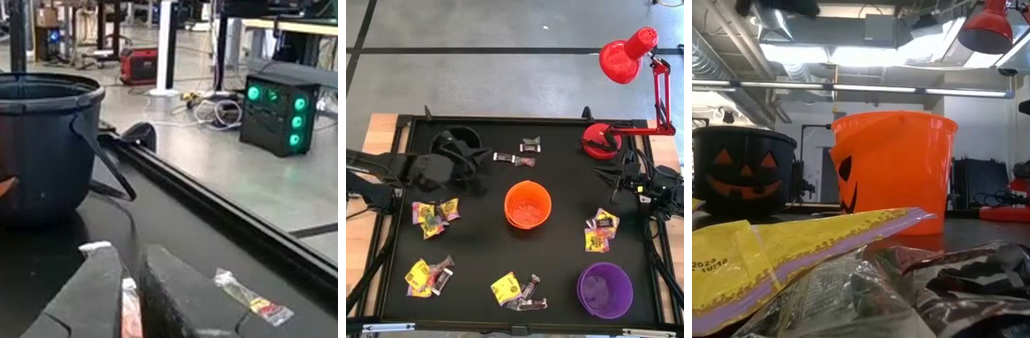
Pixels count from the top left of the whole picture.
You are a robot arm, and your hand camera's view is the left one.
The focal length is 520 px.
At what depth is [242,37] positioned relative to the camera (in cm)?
462.2

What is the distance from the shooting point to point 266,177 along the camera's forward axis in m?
3.146

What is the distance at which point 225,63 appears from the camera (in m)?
4.515

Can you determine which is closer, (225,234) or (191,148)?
(225,234)

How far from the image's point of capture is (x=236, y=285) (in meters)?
0.433

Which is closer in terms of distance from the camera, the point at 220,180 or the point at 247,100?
the point at 220,180

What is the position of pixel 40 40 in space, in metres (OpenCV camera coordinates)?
(-1.282, -1.281, 5.111)

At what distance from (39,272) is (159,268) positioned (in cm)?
36.1

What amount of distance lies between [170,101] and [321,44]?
5.107 feet

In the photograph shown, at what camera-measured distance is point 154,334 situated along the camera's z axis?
9.6cm

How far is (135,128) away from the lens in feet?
2.501

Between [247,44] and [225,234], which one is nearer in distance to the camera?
[225,234]

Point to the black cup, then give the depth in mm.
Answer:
[18,143], 456 mm

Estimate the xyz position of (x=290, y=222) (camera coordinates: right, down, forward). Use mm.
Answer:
(561, 253, 2595)

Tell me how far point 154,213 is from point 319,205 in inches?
92.45

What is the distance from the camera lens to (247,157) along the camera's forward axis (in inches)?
135.62

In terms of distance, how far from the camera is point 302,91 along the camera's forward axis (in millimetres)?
3304

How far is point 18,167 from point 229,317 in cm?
41.8
